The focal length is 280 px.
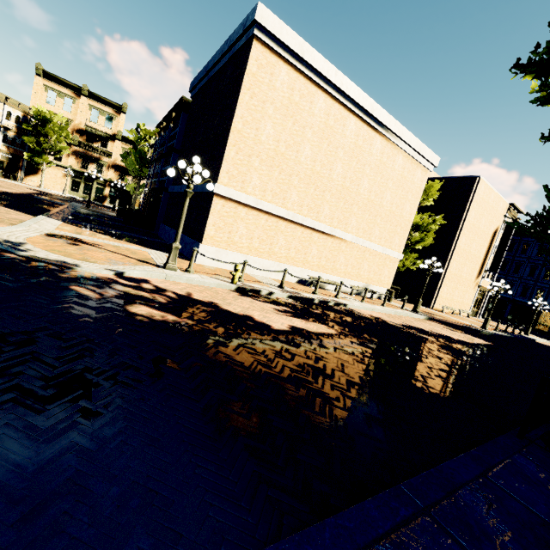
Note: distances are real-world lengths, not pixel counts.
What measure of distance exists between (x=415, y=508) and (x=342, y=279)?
1514 cm

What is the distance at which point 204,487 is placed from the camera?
2125 mm

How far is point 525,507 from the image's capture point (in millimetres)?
2715

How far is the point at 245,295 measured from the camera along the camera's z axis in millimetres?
9125

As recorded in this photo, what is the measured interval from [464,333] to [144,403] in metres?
17.7

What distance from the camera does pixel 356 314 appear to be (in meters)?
11.6

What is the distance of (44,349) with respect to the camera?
3.24 m

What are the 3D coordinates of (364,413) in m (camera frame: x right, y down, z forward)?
(1.26, 1.95, 3.87)

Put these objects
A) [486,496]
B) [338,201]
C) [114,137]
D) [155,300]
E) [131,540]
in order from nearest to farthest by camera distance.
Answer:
[131,540]
[486,496]
[155,300]
[338,201]
[114,137]

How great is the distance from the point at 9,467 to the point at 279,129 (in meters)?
13.5

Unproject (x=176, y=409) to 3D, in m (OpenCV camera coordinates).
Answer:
(-1.03, 1.41, 2.88)

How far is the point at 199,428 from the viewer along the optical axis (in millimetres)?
2713

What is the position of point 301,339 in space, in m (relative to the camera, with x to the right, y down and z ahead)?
(0.60, 1.47, 6.31)

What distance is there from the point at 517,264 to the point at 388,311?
3975cm

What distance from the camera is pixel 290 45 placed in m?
11.6

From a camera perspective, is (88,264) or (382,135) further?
(382,135)

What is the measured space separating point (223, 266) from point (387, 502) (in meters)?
11.1

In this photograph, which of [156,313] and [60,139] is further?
[60,139]

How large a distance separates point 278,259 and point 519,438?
36.8ft

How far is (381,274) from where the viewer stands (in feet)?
62.6

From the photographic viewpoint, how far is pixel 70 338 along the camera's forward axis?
3633mm

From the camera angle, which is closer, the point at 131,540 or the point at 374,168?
the point at 131,540

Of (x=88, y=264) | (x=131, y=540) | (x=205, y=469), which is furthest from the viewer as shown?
(x=88, y=264)
